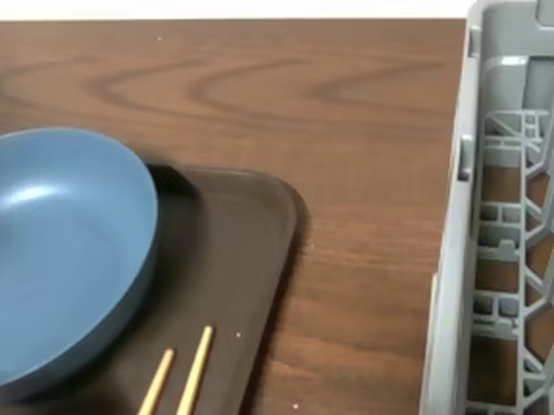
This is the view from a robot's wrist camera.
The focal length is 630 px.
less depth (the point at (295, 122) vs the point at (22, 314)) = point at (22, 314)
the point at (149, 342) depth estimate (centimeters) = 37.0
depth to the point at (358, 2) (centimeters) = 54.9
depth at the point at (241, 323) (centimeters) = 36.9
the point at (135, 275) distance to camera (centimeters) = 34.2
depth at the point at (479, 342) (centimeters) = 32.5
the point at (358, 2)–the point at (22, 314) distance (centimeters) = 36.9
